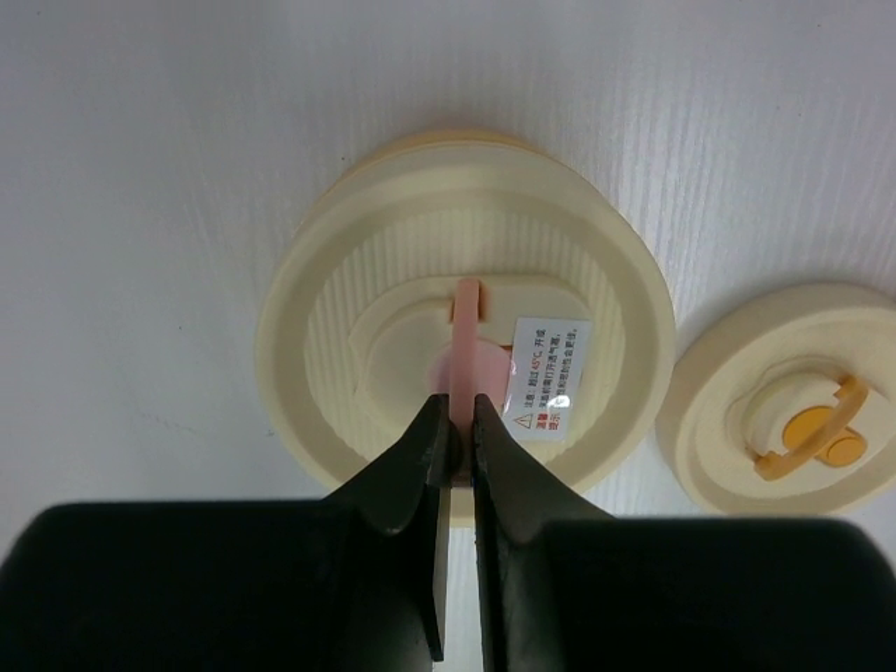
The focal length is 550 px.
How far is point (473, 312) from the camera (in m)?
0.140
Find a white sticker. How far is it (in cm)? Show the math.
Location: (549, 346)
Opposite edges: (511, 374), (579, 384)
Span in the image = sqrt((579 - 511)**2 + (384 - 374)**2) = 69 px
Actual span ~ 2.0 cm
Distance = focal length * actual span / span in the image = 550 * 2.0 / 69 = 15.9 cm
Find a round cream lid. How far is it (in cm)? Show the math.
Location: (443, 209)
Opposite edges: (264, 306), (671, 313)
Span in the image = sqrt((671 - 264)**2 + (313 - 306)**2) = 407 px
Actual span ~ 10.9 cm
Distance = focal length * actual span / span in the image = 550 * 10.9 / 407 = 14.7 cm
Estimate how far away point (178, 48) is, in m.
0.168
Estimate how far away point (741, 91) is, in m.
0.180
